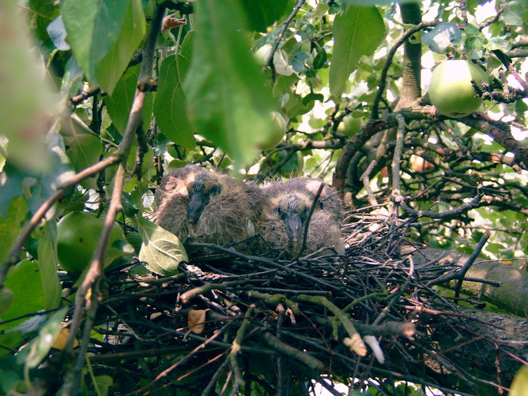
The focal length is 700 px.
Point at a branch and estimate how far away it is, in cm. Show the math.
Location: (390, 60)
Endpoints: (370, 118), (422, 22)
Span in the image = √((422 − 370)² + (118 − 22)²) = 109 px
Physical span ≈ 12.2 cm
Depth = focal length × physical span ÷ span in the image = 700 × 12.2 ÷ 109 = 78.3 cm
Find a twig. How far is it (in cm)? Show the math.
Location: (397, 160)
Endpoints: (395, 217), (400, 113)
Span in the image = √((400 − 395)² + (217 − 113)²) = 104 px
Physical span ≈ 11.0 cm
Depth = focal length × physical span ÷ span in the image = 700 × 11.0 ÷ 104 = 74.0 cm
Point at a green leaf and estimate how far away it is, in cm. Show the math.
Location: (175, 96)
Endpoints: (173, 141), (189, 32)
Span in the image = √((189 − 173)² + (141 − 32)²) = 110 px
Physical span ≈ 9.1 cm
Depth = focal length × physical span ÷ span in the image = 700 × 9.1 ÷ 110 = 57.9 cm
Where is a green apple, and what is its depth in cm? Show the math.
Location: (85, 241)
Endpoints: (57, 242), (127, 243)
Span in the image = √((127 − 57)² + (243 − 242)²) = 70 px
Physical span ≈ 5.6 cm
Depth = focal length × physical span ÷ span in the image = 700 × 5.6 ÷ 70 = 56.0 cm
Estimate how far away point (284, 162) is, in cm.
91.4
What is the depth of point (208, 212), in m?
0.74
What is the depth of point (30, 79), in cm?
34.9
